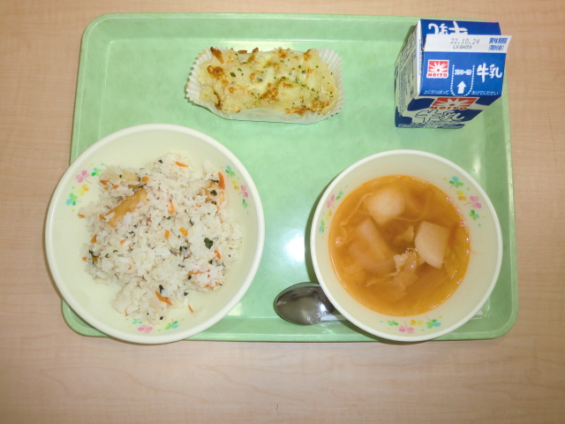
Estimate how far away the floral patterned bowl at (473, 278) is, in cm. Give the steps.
Edges: (309, 242), (502, 242)
Physical size ≈ 14.9 cm
Size in pixels = 502 − 309 = 193 px
Focal length ≈ 420 px
Distance from the camera = focal length × physical size ÷ size in pixels = 420 × 14.9 ÷ 193 = 32.4 cm
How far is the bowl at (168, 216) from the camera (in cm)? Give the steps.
Edges: (44, 234), (264, 234)
Physical size ≈ 17.3 cm
Size in pixels = 264 − 44 = 220 px
Distance from the camera = focal length × physical size ÷ size in pixels = 420 × 17.3 ÷ 220 = 33.0 cm
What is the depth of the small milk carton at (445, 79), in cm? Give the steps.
Edges: (394, 73), (503, 73)
Physical size ≈ 8.4 cm
Size in pixels = 503 − 394 = 109 px
Distance from the camera = focal length × physical size ÷ size in pixels = 420 × 8.4 ÷ 109 = 32.4 cm
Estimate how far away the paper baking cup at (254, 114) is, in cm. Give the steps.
Edges: (186, 85), (343, 85)
Physical size ≈ 13.1 cm
Size in pixels = 343 − 186 = 157 px
Distance from the camera = focal length × physical size ÷ size in pixels = 420 × 13.1 ÷ 157 = 35.0 cm
